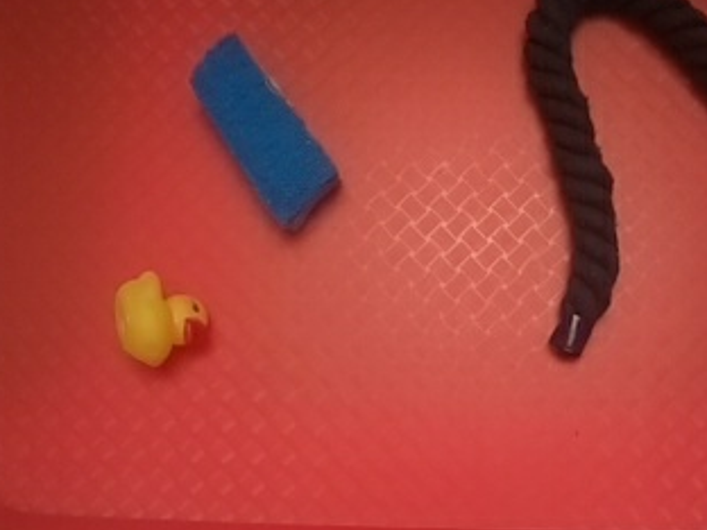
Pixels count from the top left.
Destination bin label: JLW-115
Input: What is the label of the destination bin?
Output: JLW-115
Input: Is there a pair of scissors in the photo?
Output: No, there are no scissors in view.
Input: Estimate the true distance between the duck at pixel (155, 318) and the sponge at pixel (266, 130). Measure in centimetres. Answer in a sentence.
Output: Taking depth into account, the duck at pixel (155, 318) and the sponge at pixel (266, 130) are 7.9cm apart.
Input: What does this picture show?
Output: A yellow toy duck, a blue spongy-looking block and a thick dark rope lie on a red textured surface.
